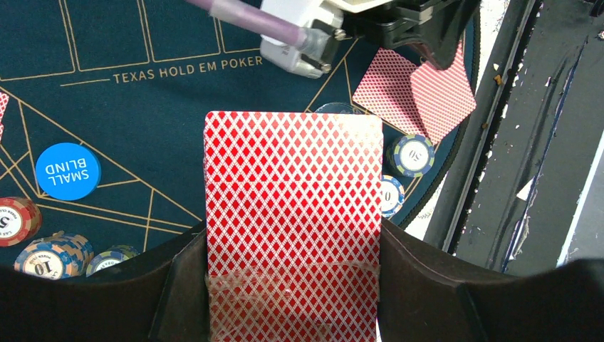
Jaw opening for the blue disc at <68, 165>? A rough figure will do.
5 cm
Estimate depth: the blue disc at <68, 165>. A rough figure will do.
26 cm
